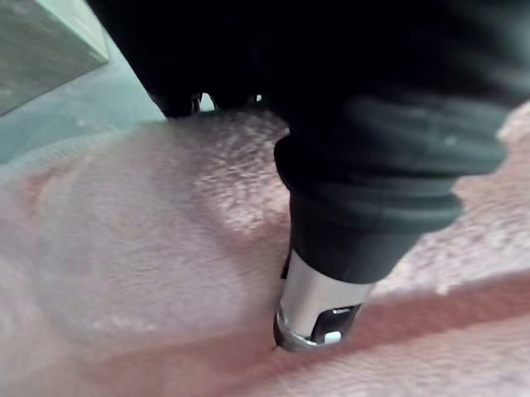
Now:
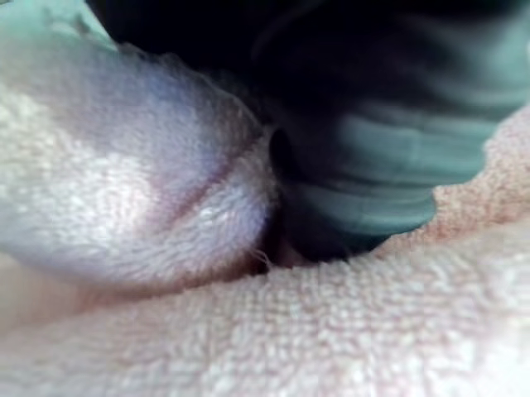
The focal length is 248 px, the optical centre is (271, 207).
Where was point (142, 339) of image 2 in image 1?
out of view
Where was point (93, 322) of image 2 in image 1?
out of view
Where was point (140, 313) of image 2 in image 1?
out of view
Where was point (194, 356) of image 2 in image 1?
out of view
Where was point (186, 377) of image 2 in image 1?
out of view
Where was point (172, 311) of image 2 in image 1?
out of view
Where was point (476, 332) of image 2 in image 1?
out of view
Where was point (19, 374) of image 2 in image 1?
out of view
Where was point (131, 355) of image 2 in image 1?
out of view
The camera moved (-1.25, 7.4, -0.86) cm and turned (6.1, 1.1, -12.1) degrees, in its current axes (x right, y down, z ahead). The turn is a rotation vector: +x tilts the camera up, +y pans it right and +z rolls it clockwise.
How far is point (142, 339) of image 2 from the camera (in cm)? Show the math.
Same point in image 1: out of view, so can't triangulate
Depth ≈ 7.5 cm
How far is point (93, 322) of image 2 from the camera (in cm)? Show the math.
Same point in image 1: out of view, so can't triangulate
Depth ≈ 8.6 cm
